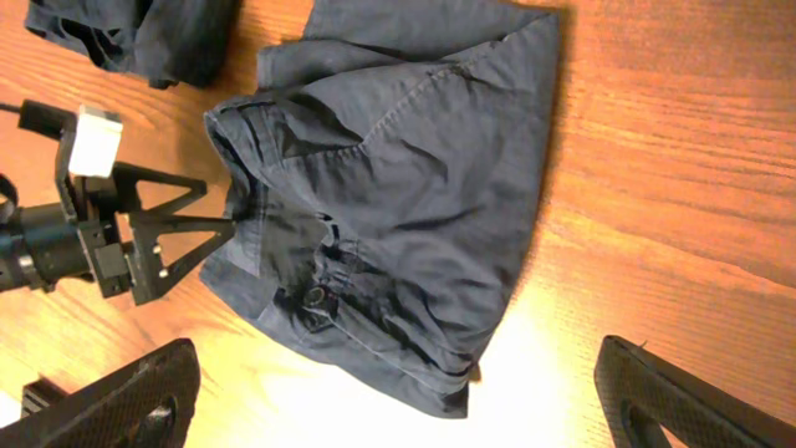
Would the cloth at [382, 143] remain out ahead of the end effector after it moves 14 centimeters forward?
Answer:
yes
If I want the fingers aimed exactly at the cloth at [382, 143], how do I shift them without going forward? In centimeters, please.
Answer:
left 1 centimeter and up 0 centimeters
